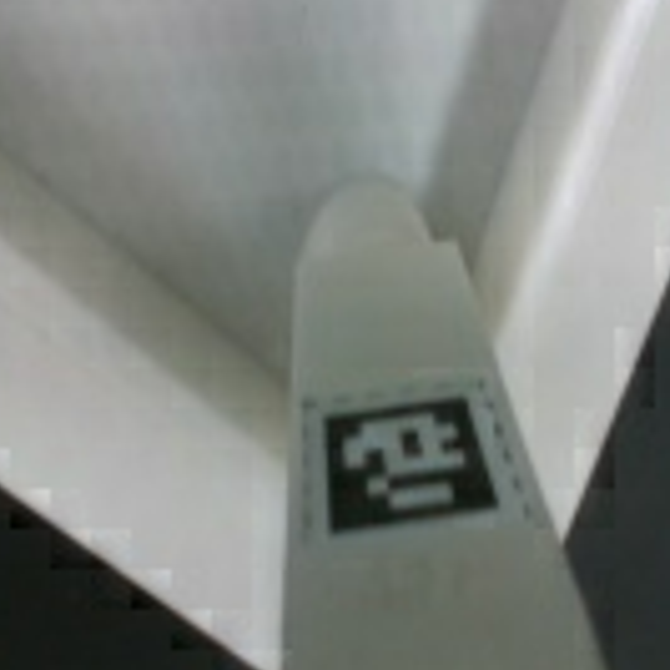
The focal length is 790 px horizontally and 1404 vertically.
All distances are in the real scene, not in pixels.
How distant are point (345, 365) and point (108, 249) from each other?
7.6 cm

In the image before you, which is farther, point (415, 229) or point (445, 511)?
point (415, 229)

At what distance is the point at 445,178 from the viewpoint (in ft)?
0.598

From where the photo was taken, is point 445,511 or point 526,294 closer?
point 445,511

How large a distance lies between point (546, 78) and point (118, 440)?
100 millimetres

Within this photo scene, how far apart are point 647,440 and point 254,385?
0.099 metres

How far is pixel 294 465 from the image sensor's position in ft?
0.350

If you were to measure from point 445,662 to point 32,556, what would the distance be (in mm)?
145

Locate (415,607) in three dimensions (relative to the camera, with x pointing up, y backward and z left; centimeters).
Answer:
(-1.6, -8.5, -0.9)

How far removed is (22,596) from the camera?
0.197m

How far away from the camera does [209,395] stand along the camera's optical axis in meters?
0.165

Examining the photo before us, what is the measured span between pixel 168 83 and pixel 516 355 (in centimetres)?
8.1

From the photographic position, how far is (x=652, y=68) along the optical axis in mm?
152

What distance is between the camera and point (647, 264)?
15.9 centimetres

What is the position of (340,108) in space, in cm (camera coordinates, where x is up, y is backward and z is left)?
(2.8, -17.8, -0.1)

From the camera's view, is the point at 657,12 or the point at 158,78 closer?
the point at 657,12

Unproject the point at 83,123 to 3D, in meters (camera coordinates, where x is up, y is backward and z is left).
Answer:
(0.026, -0.175, 0.055)

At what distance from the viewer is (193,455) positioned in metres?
0.163

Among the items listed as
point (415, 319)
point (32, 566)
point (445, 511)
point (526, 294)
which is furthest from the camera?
point (32, 566)

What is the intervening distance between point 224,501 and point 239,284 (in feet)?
0.106

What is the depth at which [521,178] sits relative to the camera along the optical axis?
17.1 cm

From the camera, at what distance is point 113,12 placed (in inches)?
6.72

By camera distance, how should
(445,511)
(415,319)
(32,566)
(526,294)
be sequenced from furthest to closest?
(32,566) → (526,294) → (415,319) → (445,511)
